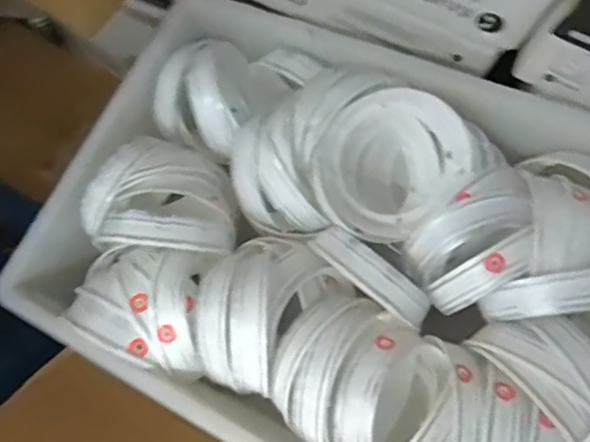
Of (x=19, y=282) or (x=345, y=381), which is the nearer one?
(x=345, y=381)

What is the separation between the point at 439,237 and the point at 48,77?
804 mm

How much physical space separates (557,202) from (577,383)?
0.579 feet

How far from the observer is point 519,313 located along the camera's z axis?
0.627m

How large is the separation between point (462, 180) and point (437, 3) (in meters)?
0.194

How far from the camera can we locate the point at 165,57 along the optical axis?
2.500ft

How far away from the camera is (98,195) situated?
0.661 meters

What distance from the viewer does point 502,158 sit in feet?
2.220

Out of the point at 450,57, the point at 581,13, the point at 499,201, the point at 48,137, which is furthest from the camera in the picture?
the point at 48,137

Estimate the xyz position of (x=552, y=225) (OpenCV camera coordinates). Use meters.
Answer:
(0.252, 0.004, 0.601)

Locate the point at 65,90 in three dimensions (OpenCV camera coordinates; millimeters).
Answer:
(-430, -245, 1096)

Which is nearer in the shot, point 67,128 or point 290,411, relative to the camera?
point 290,411

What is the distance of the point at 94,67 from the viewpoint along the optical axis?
110.6cm

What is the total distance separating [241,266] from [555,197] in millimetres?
328

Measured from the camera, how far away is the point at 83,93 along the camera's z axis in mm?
1105

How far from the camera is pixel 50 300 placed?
25.77 inches

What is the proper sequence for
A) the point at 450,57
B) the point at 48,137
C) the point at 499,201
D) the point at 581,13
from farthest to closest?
1. the point at 48,137
2. the point at 450,57
3. the point at 499,201
4. the point at 581,13

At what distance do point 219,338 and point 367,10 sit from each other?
16.15 inches

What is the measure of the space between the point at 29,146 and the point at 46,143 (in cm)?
3.0

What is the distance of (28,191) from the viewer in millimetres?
1099

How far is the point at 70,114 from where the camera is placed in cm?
110.3

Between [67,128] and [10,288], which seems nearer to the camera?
[10,288]

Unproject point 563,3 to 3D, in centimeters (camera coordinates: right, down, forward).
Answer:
(25.2, -20.5, 57.7)
